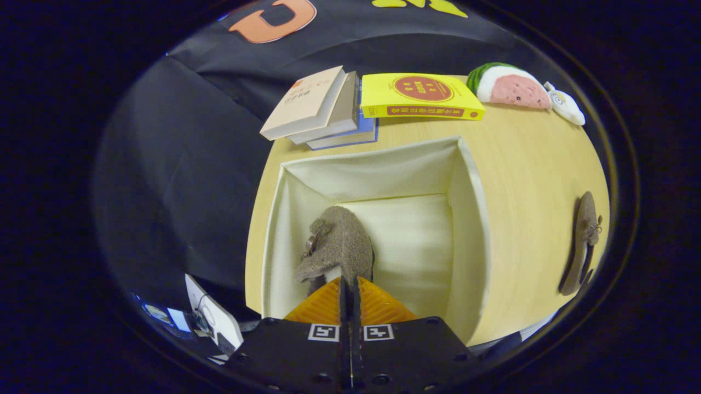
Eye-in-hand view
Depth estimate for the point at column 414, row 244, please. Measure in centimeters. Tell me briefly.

Depth: 24.3 centimeters.

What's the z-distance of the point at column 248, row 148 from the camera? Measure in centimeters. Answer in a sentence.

The point at column 248, row 148 sits about 73.7 centimeters away.

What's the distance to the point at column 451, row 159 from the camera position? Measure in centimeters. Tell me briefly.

Somewhere near 14.6 centimeters.

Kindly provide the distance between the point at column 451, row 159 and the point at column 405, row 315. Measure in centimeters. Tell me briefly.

Close to 15.2 centimeters.

